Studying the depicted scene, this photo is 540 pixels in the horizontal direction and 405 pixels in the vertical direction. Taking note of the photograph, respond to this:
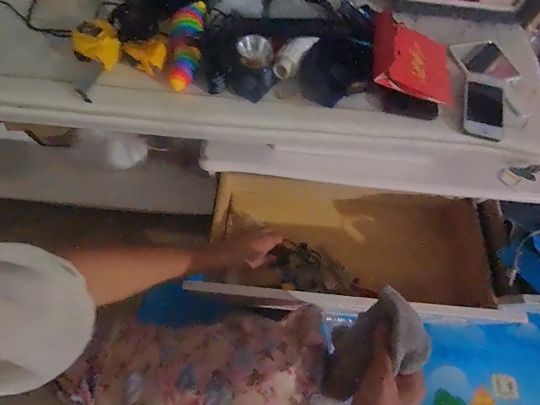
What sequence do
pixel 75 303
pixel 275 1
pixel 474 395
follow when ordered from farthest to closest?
pixel 474 395, pixel 275 1, pixel 75 303

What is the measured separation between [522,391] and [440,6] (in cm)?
85.4

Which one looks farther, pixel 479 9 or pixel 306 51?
pixel 479 9

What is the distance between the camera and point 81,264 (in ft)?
2.661

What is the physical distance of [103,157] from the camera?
748 millimetres

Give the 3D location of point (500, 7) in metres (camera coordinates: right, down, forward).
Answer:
(0.396, -0.336, 0.503)

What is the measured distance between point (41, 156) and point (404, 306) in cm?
84.4

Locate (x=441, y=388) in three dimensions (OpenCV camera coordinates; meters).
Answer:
(0.414, 0.448, 0.704)

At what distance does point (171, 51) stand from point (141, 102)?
8.5 centimetres

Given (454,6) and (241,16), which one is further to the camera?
(454,6)

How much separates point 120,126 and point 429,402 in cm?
89.0

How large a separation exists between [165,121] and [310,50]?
234 mm

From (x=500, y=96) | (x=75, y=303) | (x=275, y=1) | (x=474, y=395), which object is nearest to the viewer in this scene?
(x=75, y=303)

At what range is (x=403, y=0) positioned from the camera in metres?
0.506

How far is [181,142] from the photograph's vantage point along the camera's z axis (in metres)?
0.709

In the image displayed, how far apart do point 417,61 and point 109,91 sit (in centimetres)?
44.6

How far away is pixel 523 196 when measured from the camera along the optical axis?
0.553 meters

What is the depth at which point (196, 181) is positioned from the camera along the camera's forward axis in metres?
0.788

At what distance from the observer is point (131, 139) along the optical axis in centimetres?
70.9

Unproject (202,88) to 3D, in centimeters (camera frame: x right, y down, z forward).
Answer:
(-9.6, -16.0, 41.2)

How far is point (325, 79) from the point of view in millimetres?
418

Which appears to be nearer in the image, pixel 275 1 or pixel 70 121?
pixel 70 121

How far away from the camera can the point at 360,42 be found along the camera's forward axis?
42.7cm
